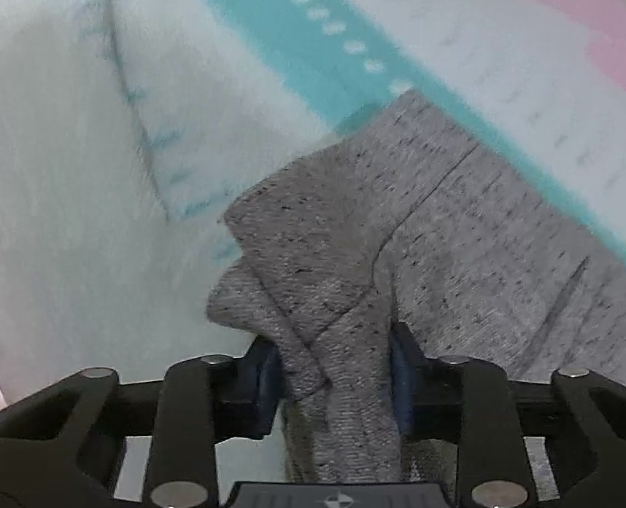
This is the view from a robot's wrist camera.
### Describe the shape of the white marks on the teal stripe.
They are small, rounded dashes arranged in a row.

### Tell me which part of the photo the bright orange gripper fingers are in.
The gripper fingers are black, not bright orange, and they are along the bottom of the photo.

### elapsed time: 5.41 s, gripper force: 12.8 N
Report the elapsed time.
5.41 s

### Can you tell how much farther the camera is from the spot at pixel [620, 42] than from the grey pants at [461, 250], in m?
0.230 m

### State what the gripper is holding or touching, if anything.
The gripper has a bunched-up piece of speckled grey fabric between its fingers.

